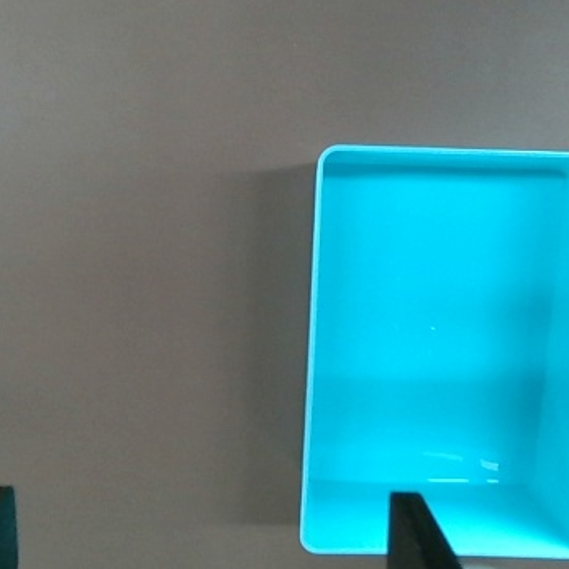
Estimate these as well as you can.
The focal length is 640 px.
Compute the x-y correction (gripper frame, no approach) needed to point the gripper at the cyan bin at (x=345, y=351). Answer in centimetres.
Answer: 10.2 to the right / 6.2 down
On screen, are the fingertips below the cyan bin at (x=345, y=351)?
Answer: yes
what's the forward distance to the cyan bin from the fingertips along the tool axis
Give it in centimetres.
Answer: 41.4
